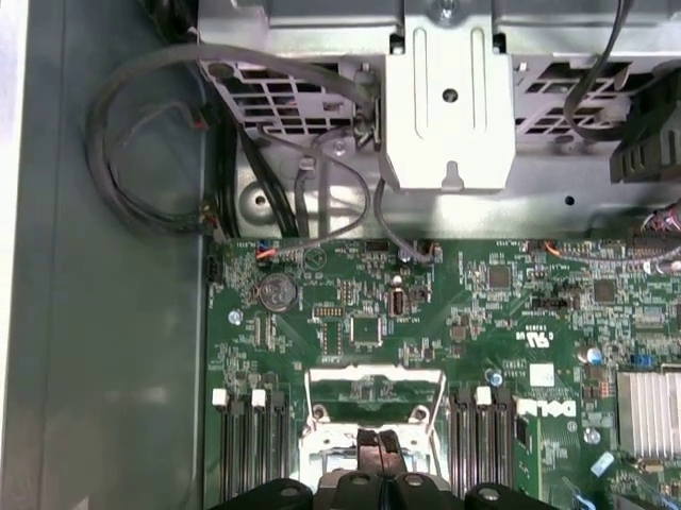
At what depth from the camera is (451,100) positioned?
158mm

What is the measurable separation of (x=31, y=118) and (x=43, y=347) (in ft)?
0.194

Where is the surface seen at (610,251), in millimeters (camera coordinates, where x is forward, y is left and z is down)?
(233, -151, -5)

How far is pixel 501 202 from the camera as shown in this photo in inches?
9.84

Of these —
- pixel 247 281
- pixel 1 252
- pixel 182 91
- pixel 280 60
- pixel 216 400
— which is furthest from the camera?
pixel 247 281

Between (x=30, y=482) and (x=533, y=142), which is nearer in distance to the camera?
(x=30, y=482)

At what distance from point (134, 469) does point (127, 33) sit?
164mm

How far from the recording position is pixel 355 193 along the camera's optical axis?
9.92 inches

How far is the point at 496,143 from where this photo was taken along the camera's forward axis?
15.6cm

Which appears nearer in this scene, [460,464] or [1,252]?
[1,252]

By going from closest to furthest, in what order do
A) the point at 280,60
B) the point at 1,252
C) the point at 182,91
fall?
the point at 1,252
the point at 280,60
the point at 182,91

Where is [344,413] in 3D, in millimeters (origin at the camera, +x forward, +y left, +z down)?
(230, -2, 84)

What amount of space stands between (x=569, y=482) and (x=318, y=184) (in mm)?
218

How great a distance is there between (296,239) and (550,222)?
150 millimetres

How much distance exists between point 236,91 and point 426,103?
90 mm

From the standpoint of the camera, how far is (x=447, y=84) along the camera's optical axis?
6.18 inches

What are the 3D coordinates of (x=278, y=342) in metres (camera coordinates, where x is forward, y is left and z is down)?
(0.234, 0.035, 0.046)

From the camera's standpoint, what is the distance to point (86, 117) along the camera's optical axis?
5.09 inches

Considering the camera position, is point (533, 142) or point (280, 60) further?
point (533, 142)

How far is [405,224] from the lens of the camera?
0.249 m

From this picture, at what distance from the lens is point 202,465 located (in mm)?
230

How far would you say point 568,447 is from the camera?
226 mm

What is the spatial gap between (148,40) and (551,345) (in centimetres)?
24.5
